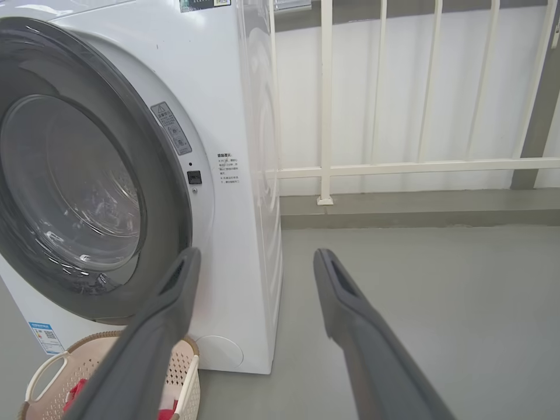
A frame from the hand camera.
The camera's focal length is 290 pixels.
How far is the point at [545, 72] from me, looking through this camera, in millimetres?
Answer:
The camera is 1313 mm from the point at [545, 72].
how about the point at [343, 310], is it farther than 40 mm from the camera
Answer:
yes
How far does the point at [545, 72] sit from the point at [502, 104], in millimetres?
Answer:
Approximately 185 mm.
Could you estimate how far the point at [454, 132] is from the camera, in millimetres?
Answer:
The depth is 1404 mm.
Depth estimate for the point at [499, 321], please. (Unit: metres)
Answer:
About 0.781 m from the camera.
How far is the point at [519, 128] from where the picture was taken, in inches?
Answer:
It's 55.9 in away.
